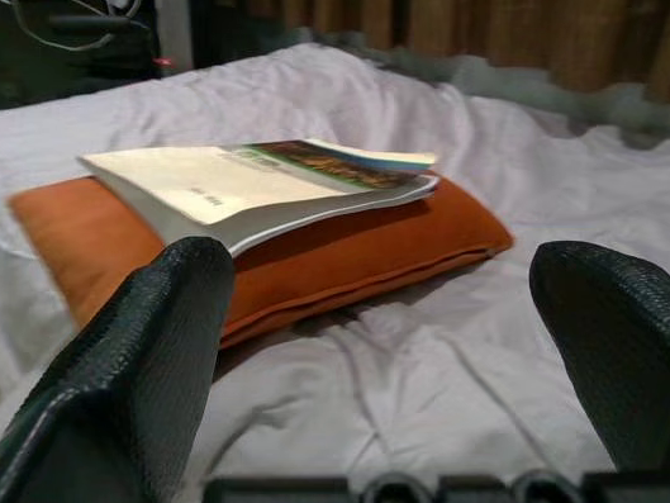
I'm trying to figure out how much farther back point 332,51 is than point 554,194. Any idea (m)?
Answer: That's about 0.524 m.
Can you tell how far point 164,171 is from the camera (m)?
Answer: Point 164,171 sits about 0.434 m away.
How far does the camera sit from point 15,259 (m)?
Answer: That's 0.610 m.
